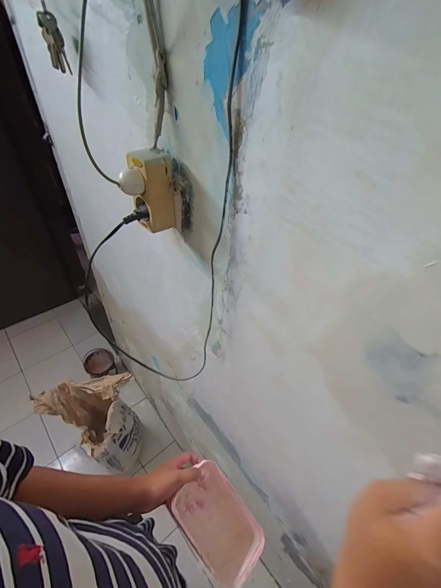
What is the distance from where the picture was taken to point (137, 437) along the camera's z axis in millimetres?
1305

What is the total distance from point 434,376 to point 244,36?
346mm

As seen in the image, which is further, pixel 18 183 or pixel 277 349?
pixel 18 183

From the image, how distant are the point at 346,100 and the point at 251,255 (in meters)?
0.190

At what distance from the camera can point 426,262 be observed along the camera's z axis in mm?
212

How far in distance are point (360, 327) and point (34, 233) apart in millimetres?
1695

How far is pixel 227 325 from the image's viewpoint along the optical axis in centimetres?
49.5

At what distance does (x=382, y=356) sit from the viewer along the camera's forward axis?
27.9 cm

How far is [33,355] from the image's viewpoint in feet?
5.773

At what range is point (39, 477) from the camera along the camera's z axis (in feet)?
1.426

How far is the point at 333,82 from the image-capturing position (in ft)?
0.677

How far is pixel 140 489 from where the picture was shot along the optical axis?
486 mm

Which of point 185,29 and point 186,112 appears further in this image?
point 186,112

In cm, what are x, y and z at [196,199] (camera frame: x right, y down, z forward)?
(-3.5, -13.8, 40.5)

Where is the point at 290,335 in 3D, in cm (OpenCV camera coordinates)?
(9.0, 5.4, 35.8)

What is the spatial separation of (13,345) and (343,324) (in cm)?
208.8

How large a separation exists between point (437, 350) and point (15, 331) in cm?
219.5

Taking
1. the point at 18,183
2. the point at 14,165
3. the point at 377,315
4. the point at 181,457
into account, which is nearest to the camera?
the point at 377,315

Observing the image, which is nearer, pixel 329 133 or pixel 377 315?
pixel 329 133

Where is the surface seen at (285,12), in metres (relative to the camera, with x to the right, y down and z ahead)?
(0.050, -0.216, 0.212)

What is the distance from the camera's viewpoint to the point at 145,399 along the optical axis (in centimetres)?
156.4

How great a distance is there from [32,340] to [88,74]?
70.57 inches

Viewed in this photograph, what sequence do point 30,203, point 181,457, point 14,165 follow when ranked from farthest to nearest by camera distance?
1. point 30,203
2. point 14,165
3. point 181,457
